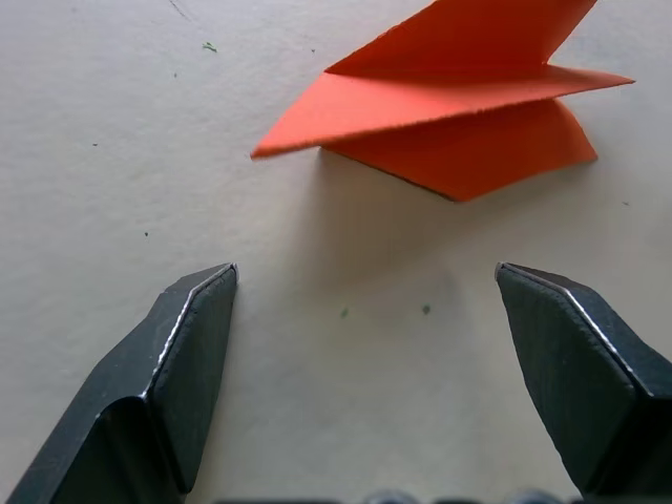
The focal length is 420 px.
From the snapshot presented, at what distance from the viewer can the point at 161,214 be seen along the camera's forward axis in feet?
0.351

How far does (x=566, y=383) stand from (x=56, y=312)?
10.4 cm

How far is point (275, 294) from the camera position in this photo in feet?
0.352

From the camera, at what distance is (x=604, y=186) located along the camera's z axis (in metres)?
0.164

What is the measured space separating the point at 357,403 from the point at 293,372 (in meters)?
0.018

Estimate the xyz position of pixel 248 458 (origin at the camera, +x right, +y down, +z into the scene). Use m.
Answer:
(-0.019, 0.045, 0.090)

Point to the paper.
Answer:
[453, 114]

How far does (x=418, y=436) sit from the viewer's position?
10.1cm

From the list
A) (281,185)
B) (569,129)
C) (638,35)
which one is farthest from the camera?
(638,35)

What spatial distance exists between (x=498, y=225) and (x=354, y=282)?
0.189 ft

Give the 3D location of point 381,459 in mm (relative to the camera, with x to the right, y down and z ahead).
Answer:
(11, 49, 97)

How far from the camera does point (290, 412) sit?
0.316 ft

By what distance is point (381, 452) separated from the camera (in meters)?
0.098

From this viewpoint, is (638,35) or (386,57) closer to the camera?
(386,57)

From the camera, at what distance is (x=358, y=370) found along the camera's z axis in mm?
105

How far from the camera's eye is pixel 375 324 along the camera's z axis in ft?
0.365

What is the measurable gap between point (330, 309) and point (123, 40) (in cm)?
10.4

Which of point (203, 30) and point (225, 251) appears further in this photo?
point (203, 30)
